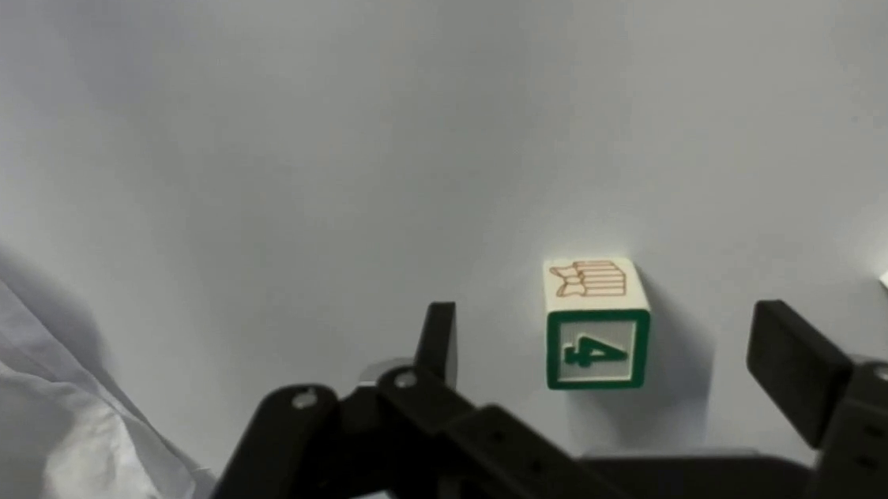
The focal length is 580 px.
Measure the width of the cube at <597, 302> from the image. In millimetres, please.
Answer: Approximately 29 mm.
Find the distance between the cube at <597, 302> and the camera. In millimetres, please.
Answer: About 164 mm from the camera.
